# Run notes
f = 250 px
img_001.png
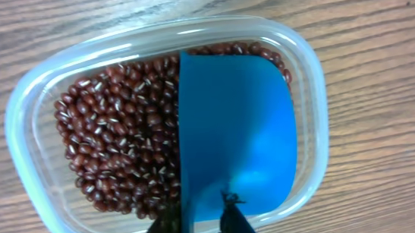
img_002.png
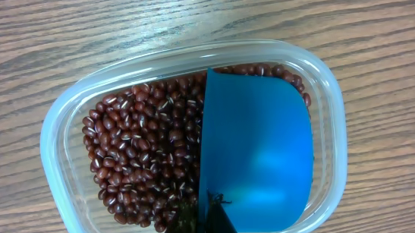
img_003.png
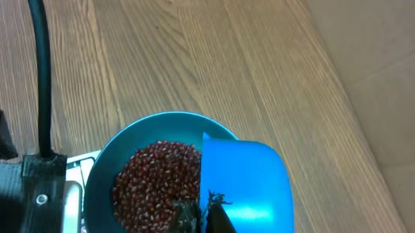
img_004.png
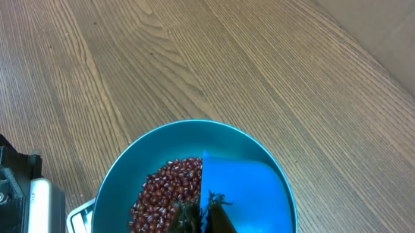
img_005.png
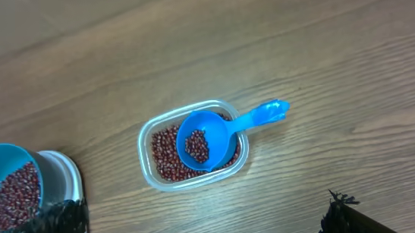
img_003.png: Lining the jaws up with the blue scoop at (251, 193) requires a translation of 0.7 inches to the right and 0.2 inches up.
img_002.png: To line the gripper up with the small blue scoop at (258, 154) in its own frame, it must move 0.6 inches up.
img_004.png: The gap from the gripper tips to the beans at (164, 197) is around 6.6 inches.
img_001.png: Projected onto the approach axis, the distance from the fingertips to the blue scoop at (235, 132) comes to 0.7 inches.
